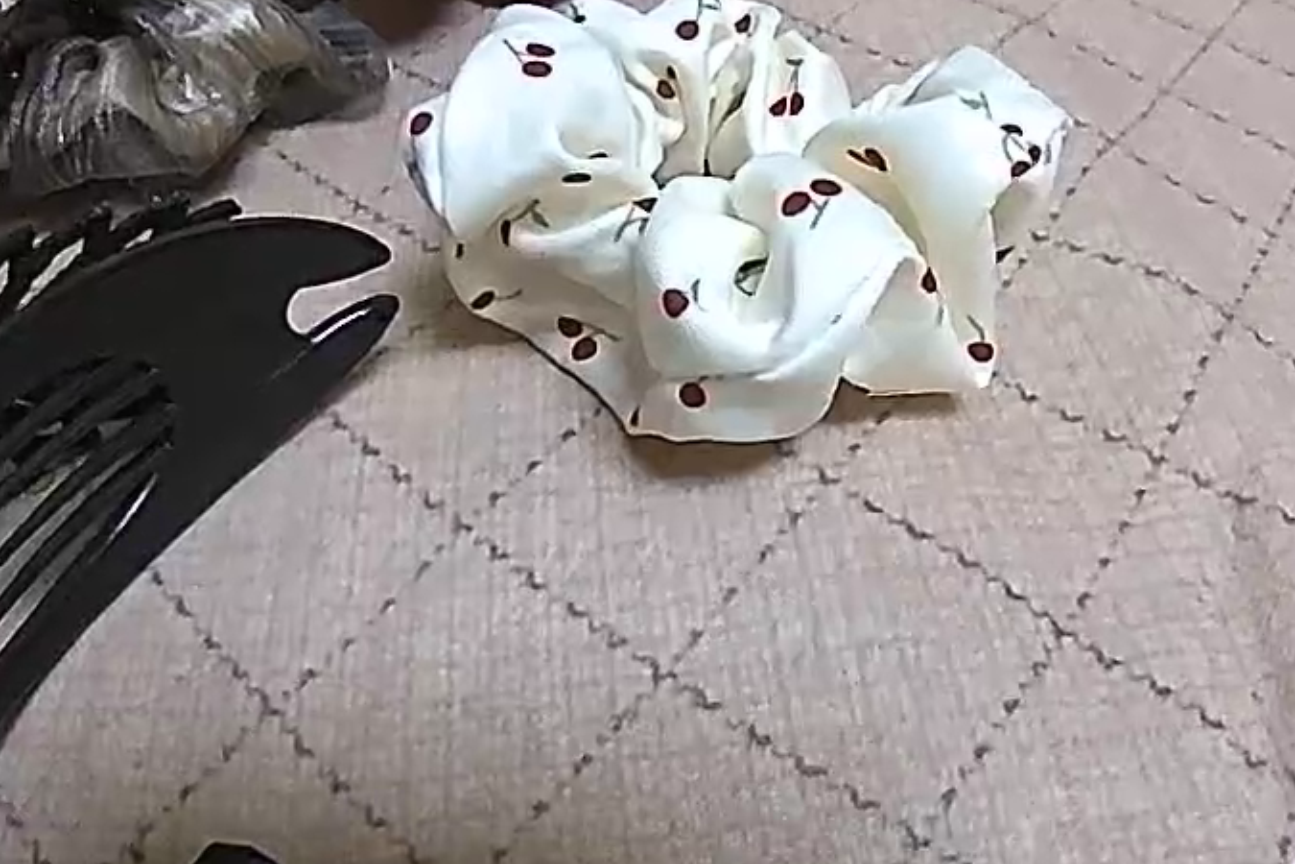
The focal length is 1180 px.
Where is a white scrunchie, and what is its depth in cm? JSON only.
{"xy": [670, 192], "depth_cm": 14.3}
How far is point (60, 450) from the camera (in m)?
0.123
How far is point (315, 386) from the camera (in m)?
0.153
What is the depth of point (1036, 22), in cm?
24.1
